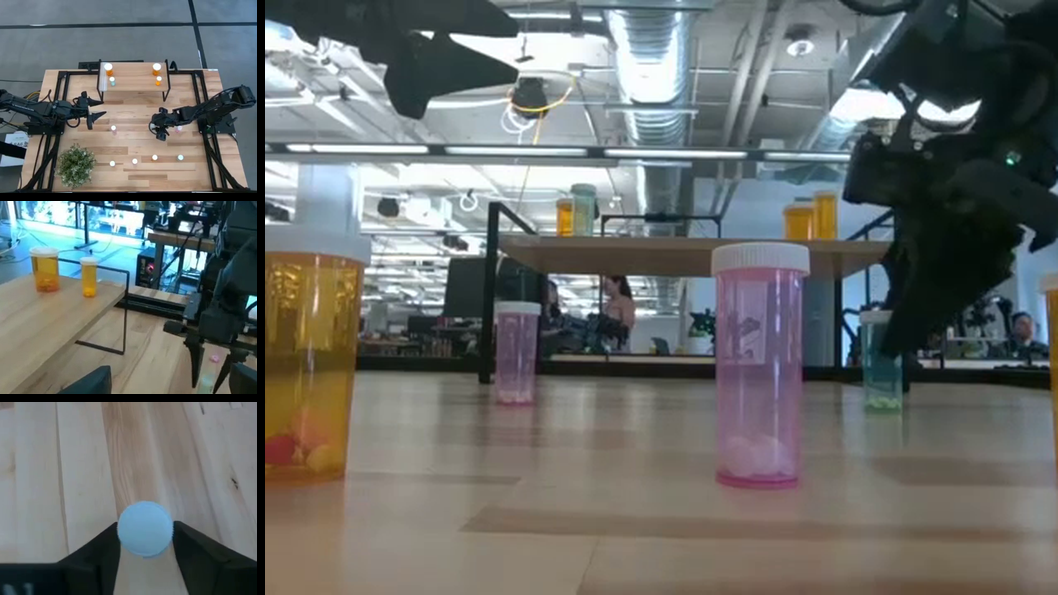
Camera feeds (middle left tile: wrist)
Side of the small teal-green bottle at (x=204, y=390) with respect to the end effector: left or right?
Right
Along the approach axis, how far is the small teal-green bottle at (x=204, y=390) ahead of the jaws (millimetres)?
284 mm
